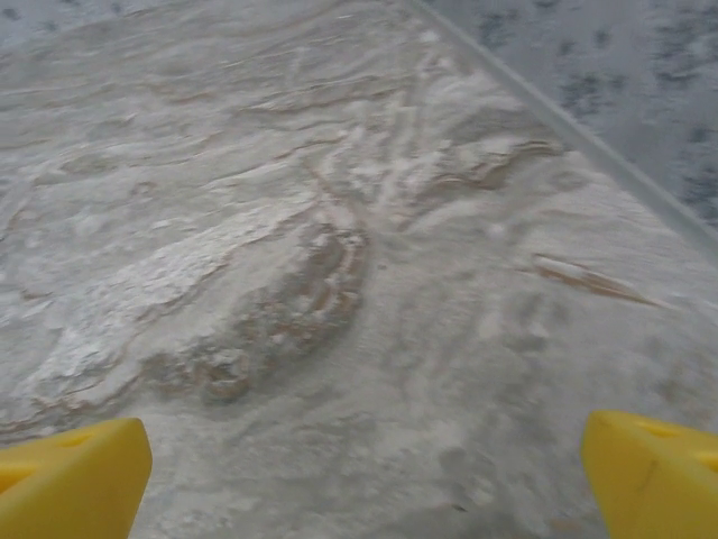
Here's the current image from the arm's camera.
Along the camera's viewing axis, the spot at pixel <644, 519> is 76 mm out.
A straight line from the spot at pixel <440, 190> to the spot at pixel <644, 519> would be 180 mm long.
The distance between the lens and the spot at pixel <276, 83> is 312 mm.
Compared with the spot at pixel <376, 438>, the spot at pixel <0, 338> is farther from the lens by 43 mm.
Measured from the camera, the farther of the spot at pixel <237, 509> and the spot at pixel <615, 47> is the spot at pixel <615, 47>.
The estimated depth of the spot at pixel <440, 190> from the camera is 233 mm.
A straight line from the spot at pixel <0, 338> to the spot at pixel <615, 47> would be 383 mm long.
